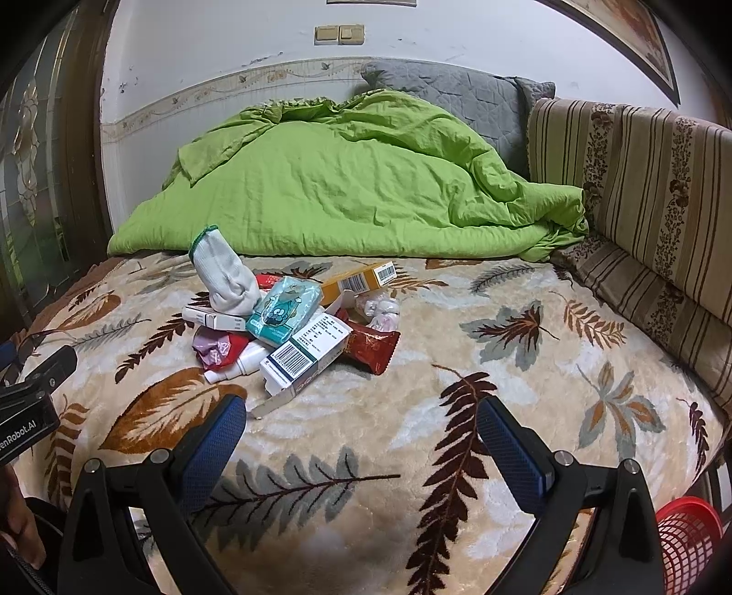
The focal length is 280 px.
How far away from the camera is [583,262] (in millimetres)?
460

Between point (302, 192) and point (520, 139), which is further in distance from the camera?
point (520, 139)

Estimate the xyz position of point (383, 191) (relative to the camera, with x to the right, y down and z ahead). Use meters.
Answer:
(0.051, -0.285, 0.597)

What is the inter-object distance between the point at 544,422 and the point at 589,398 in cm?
7.8

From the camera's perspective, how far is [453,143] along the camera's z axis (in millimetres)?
605

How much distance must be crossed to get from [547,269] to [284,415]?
1.876ft

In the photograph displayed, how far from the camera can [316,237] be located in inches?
21.03

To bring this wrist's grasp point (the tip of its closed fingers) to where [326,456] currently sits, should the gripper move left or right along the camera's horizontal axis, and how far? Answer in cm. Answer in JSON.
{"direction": "left", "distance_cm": 2.7}

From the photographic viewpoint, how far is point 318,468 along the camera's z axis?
7.14 inches

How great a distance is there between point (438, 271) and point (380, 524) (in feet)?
1.39

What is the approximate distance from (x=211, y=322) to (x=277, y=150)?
1.813ft

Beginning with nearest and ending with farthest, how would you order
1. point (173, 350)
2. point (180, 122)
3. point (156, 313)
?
1. point (173, 350)
2. point (156, 313)
3. point (180, 122)

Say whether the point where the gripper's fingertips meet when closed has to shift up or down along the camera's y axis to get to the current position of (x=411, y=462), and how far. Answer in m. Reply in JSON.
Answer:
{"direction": "down", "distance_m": 0.072}

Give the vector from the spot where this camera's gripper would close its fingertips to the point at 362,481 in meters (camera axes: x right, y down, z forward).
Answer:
(-0.001, 0.080, 0.044)

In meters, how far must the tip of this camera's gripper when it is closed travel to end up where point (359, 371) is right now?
0.15

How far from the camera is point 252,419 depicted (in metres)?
0.22

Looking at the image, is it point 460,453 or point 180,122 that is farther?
point 180,122

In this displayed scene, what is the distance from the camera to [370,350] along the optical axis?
271 millimetres

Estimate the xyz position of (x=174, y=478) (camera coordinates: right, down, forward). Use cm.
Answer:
(-5.2, 4.5, 5.6)

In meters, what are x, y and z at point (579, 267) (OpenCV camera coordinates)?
(0.469, -0.106, 0.462)

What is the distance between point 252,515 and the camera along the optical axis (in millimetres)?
144

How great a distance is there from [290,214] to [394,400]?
0.46m

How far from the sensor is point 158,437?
0.18 m

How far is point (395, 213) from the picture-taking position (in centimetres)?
58.0

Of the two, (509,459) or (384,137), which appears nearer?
(509,459)

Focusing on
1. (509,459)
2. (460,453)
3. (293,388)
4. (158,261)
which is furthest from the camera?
(158,261)

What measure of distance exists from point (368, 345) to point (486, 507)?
18.0 centimetres
